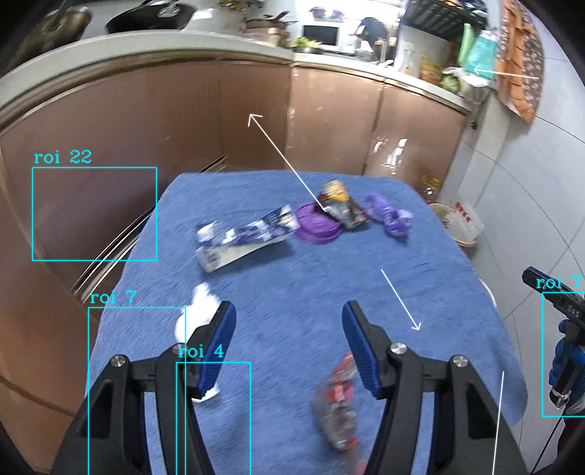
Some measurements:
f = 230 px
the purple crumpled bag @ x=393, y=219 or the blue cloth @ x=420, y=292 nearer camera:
blue cloth
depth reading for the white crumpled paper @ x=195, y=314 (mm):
208
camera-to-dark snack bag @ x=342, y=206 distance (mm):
341
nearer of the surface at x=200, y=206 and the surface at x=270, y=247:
surface at x=270, y=247
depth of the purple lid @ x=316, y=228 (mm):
332
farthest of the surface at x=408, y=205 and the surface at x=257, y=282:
surface at x=408, y=205
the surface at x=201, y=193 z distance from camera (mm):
405
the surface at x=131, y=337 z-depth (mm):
195
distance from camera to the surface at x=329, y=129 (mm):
1030
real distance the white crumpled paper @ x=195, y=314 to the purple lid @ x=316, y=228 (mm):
207
